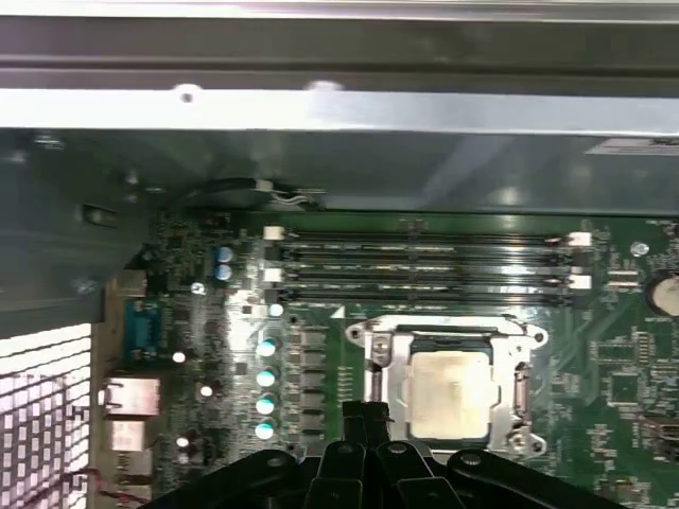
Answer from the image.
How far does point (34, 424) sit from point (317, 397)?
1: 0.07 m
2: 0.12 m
2
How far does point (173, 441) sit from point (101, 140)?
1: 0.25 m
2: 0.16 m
2
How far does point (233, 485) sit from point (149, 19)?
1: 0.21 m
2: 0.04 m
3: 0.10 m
3
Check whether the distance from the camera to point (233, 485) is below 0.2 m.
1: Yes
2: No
1
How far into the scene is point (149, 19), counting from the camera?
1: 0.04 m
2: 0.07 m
2
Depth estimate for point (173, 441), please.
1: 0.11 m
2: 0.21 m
2
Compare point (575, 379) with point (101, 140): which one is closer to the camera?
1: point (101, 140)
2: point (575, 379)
1
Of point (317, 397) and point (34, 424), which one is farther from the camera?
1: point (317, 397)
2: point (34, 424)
1
